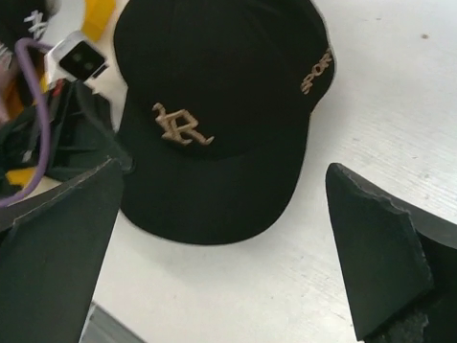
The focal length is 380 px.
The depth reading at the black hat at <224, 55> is 25.4 cm.
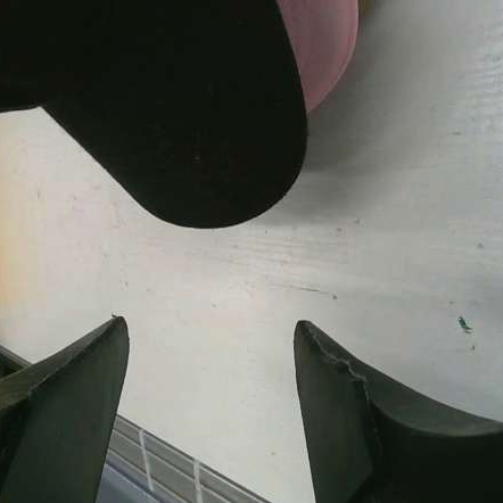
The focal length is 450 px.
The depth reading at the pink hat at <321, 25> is 14.9 cm.
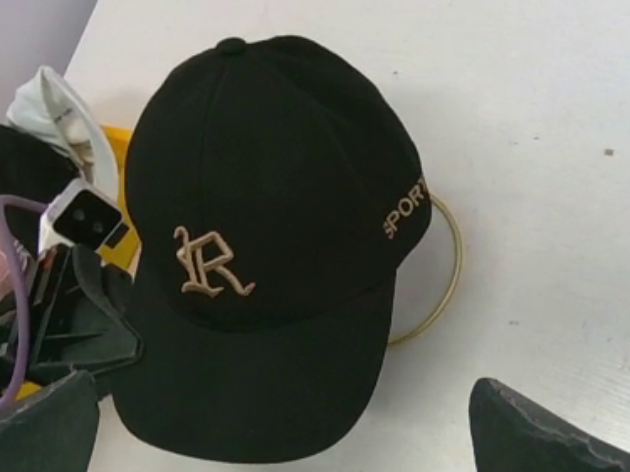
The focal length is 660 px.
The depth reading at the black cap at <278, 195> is 33.7 cm.
